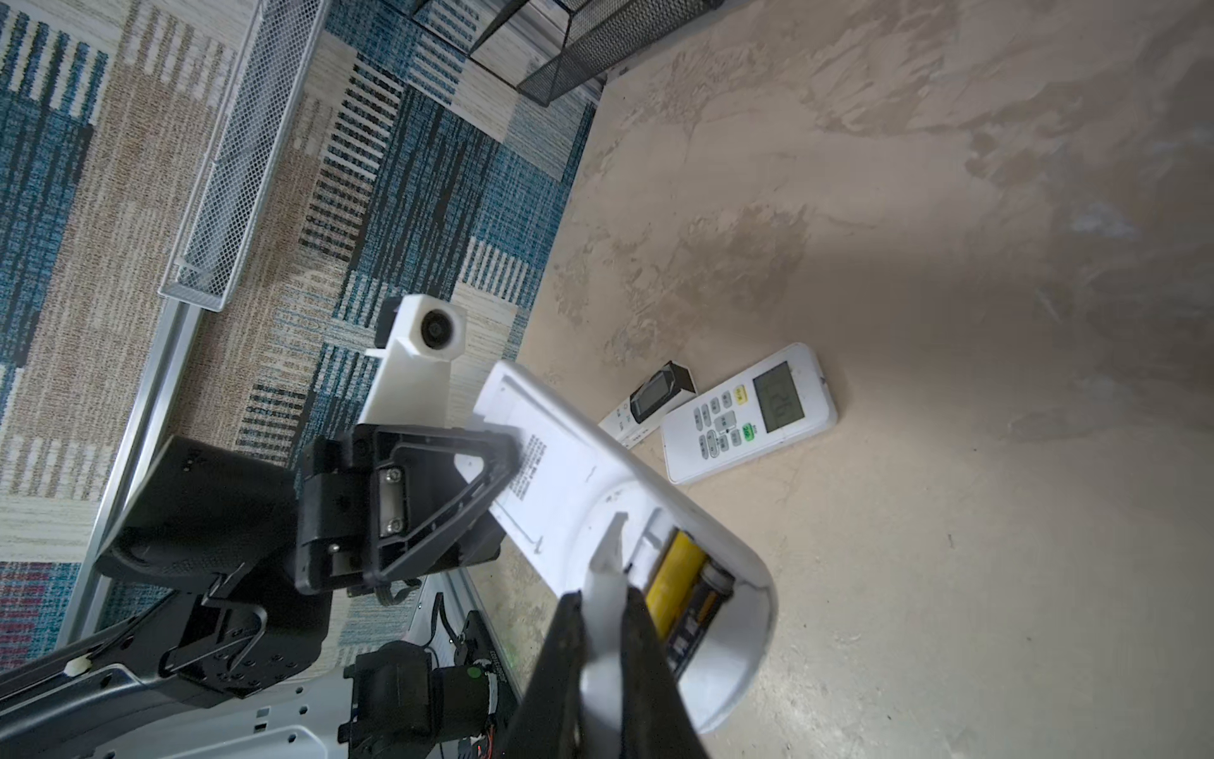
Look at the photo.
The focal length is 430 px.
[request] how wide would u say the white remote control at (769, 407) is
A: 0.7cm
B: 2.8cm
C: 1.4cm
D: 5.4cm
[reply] D
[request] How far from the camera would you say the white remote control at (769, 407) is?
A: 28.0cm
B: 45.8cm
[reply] A
